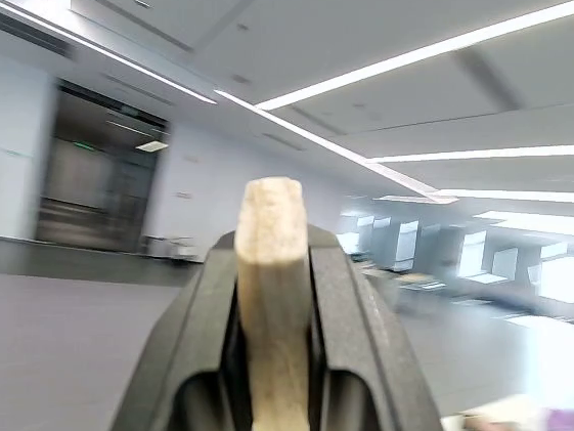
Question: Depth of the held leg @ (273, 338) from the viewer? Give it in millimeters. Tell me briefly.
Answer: The estimated depth of the held leg @ (273, 338) from the camera is 64 mm.

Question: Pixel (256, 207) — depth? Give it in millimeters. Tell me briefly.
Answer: In camera coordinates, pixel (256, 207) has a depth of 74 mm.

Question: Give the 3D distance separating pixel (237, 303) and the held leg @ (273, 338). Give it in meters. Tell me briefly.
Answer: The held leg @ (273, 338) lies at a distance from pixel (237, 303) of about 0.011 m.

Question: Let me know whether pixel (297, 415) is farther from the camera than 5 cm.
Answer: Yes

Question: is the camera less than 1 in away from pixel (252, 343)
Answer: No

